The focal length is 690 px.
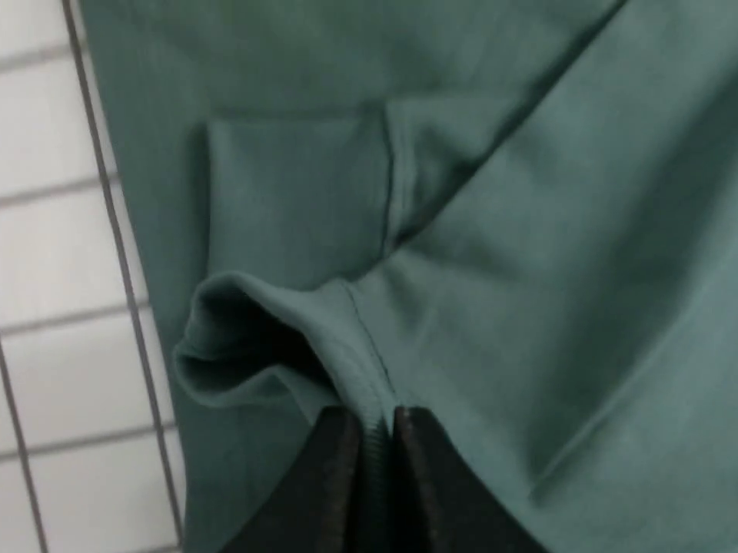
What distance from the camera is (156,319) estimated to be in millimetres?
225

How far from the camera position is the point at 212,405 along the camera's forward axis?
0.707ft

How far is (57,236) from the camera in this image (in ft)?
0.747

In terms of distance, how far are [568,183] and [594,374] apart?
59 millimetres

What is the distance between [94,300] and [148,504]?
0.071 meters

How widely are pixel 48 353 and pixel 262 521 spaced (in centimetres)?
17.8

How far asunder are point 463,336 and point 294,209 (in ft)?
0.218

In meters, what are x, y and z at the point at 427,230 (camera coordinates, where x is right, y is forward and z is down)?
(0.018, 0.214, -0.014)

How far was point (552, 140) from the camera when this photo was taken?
0.693 ft

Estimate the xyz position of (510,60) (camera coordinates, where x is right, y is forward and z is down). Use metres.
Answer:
(0.043, 0.211, -0.065)

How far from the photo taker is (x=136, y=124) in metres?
0.218

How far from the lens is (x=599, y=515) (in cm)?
21.8

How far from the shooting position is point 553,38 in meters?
0.210

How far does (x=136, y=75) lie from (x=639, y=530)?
21.2 cm

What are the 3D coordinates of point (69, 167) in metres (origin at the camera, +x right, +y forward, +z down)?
(-0.097, 0.225, -0.035)

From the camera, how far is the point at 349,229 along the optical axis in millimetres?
216

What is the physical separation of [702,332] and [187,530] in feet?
0.575

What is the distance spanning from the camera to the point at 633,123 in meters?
0.212
